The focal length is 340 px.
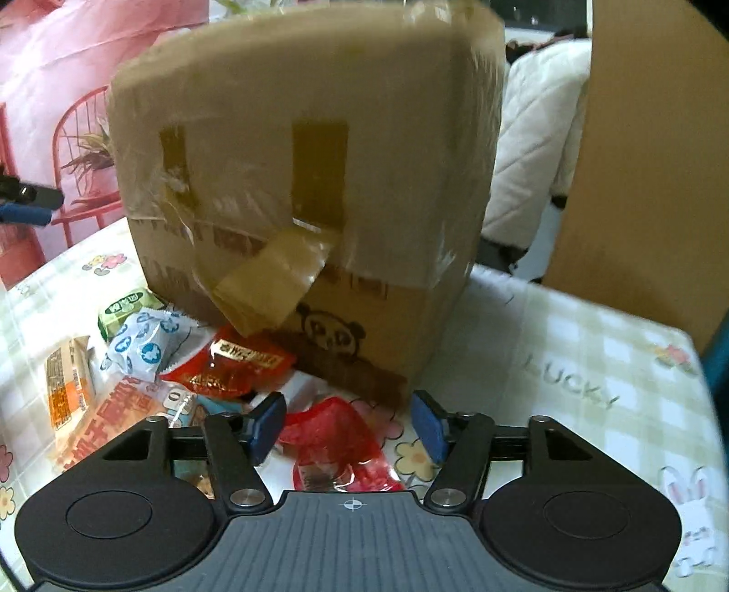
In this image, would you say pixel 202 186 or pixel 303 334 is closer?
pixel 202 186

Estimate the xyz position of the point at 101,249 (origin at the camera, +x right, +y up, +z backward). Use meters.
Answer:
(-0.394, 0.110, -0.429)

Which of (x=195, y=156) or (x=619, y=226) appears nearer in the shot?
(x=195, y=156)

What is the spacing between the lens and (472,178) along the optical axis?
166mm

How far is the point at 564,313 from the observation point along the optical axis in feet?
1.02

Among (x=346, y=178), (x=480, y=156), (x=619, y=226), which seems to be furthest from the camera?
(x=619, y=226)

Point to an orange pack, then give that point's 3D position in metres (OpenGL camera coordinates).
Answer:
(68, 387), at (-0.219, -0.054, -0.194)

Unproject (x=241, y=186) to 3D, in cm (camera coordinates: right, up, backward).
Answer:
(-6.0, 7.5, -17.4)

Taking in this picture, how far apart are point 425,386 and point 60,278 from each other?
0.52m

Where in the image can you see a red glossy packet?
(337, 441)

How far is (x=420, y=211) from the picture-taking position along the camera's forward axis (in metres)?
0.14

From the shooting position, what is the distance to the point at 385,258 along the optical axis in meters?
0.16

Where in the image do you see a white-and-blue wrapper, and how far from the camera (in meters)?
[146,342], 0.236 meters

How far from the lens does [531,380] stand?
24.3 cm

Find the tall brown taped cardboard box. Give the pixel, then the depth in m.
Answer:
(310, 150), 0.143 m

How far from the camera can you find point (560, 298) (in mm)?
335

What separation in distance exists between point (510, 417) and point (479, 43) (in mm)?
229

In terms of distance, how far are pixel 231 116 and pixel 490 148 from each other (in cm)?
16.9

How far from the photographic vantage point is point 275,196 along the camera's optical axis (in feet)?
0.55

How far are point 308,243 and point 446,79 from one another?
0.10 m

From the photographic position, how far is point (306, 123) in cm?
13.5
